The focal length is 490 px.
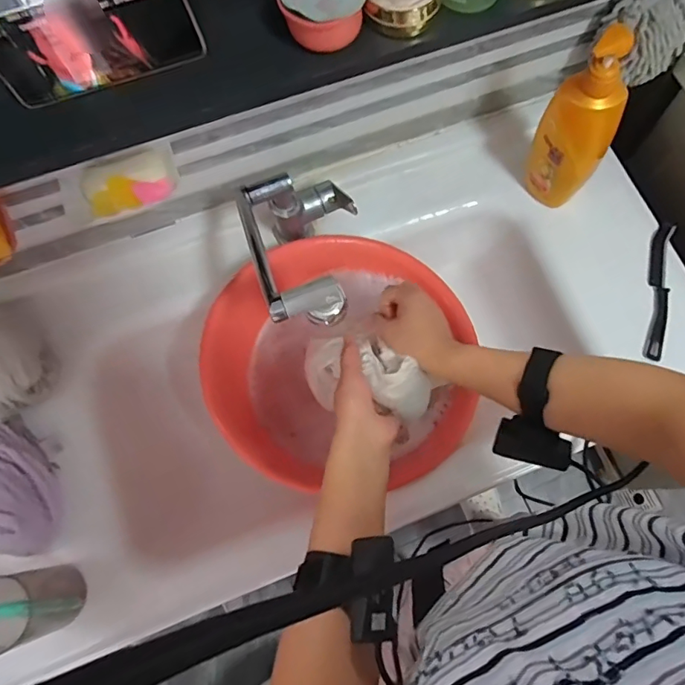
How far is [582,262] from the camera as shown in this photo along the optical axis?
0.702 m

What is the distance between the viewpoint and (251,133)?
636 mm

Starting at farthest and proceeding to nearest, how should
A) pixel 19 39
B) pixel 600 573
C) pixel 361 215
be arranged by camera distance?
pixel 361 215 > pixel 19 39 > pixel 600 573

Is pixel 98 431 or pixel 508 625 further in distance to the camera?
pixel 98 431

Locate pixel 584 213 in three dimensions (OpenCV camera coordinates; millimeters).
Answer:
(368, -196, 703)

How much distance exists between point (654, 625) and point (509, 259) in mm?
588

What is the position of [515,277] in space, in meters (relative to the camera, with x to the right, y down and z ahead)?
(0.270, -0.101, 0.730)

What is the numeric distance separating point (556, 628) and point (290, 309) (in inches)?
13.34

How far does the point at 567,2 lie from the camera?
0.485 m

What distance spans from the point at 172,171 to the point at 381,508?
439mm

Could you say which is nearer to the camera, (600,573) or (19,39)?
(600,573)

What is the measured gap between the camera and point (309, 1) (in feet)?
1.411

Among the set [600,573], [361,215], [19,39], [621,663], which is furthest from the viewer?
[361,215]

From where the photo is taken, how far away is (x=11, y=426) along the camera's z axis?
27.27 inches

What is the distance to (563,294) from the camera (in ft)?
2.350

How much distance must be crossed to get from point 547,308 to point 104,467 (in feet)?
2.174

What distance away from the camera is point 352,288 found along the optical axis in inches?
30.88

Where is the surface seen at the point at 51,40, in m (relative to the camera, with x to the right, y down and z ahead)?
(-0.239, -0.252, 0.436)

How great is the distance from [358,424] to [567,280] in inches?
17.48

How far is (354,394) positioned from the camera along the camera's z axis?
48.3 cm

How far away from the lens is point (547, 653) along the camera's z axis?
0.246m

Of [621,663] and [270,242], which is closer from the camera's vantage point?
[621,663]

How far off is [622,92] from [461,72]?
0.210 meters
